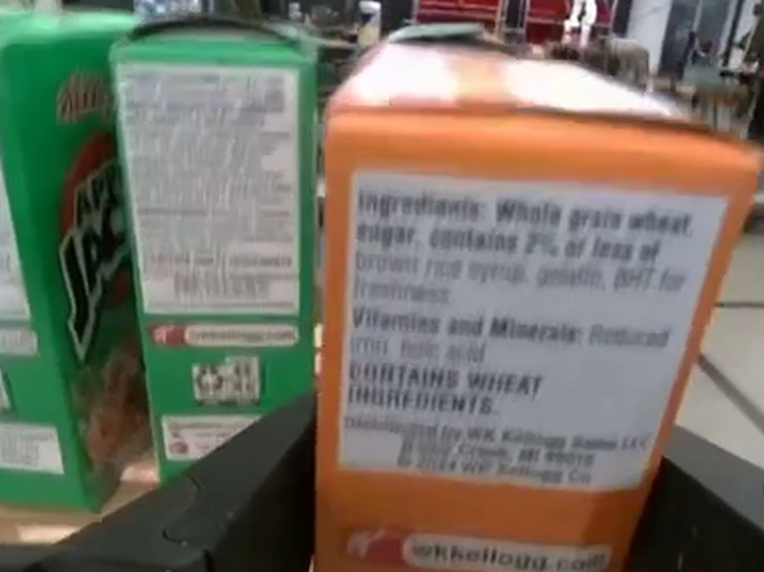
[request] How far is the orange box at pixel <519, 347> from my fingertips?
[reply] It's 4.4 cm.
